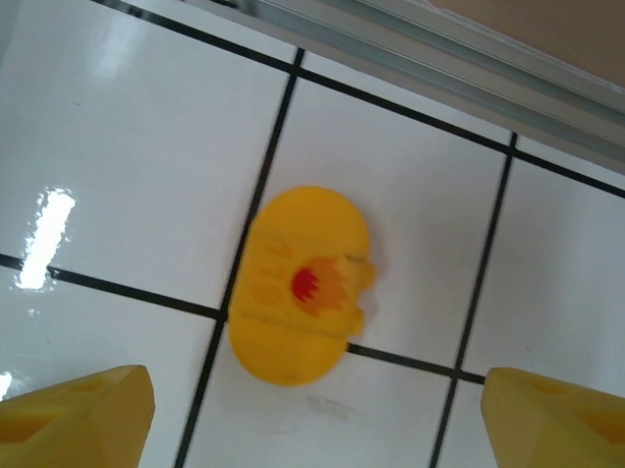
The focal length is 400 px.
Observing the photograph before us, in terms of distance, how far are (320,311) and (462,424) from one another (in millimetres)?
93

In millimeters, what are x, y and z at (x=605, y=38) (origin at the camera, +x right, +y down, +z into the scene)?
(130, -87, 178)

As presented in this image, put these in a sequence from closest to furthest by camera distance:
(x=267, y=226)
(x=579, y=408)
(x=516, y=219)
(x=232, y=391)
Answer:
(x=579, y=408)
(x=267, y=226)
(x=232, y=391)
(x=516, y=219)

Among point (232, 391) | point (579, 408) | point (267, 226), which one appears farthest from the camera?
point (232, 391)

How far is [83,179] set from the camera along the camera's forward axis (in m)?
0.143

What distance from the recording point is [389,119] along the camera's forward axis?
0.544ft

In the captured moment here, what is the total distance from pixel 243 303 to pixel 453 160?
0.108m

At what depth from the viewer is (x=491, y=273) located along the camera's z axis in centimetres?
17.3

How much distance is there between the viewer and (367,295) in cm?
16.2

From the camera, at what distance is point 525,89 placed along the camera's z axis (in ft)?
0.586

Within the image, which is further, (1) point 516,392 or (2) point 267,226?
(2) point 267,226

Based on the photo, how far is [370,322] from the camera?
16.2cm

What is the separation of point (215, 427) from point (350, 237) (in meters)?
0.088

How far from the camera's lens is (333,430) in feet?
0.515

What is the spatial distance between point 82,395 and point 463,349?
0.472 feet

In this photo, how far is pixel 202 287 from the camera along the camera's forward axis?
149mm

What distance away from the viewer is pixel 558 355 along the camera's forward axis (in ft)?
0.583

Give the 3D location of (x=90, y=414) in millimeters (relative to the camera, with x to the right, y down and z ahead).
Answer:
(-39, 31, 69)

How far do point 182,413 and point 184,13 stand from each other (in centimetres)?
15.0

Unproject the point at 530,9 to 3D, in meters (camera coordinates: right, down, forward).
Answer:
(0.094, -0.097, 0.174)

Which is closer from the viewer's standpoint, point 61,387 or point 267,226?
point 61,387

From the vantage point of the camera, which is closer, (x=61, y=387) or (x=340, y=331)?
(x=61, y=387)

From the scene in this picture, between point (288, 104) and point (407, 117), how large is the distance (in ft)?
0.163
